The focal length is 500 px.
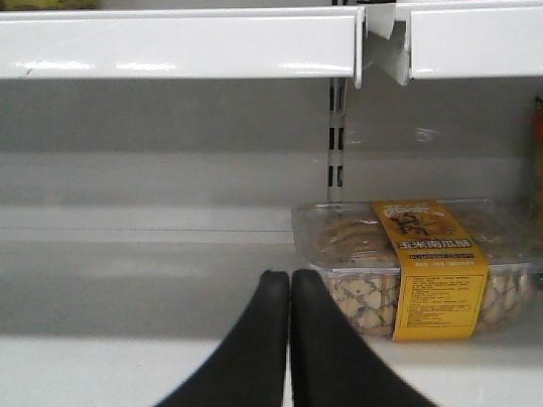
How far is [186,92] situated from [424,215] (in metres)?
0.310

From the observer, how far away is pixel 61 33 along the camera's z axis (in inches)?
9.33

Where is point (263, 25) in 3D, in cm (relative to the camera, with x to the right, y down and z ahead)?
(-0.4, -8.3, 22.9)

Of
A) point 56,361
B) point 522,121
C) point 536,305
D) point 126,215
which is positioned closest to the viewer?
point 56,361

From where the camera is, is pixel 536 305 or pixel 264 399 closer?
pixel 264 399

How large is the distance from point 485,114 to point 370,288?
0.904ft

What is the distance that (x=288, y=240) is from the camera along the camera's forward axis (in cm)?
65.7

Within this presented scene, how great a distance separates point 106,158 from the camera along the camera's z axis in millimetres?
643

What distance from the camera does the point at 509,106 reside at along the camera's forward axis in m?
0.564

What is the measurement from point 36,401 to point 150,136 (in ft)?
1.052

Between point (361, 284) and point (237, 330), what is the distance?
357 mm

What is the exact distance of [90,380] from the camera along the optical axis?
0.440m

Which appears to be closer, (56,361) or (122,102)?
(56,361)

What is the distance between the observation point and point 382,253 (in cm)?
43.7

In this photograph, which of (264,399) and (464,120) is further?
(464,120)

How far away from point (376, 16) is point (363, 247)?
24.3 centimetres

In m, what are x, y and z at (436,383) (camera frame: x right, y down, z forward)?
(0.135, 0.147, 0.414)

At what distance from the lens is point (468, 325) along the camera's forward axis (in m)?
0.446

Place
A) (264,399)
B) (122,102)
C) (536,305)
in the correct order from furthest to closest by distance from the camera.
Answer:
(122,102) → (536,305) → (264,399)

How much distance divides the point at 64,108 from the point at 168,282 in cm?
25.1

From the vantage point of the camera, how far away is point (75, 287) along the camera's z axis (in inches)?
23.01

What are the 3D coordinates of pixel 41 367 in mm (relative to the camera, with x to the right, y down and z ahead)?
(-202, 144, 458)

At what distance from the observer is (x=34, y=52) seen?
0.239 meters
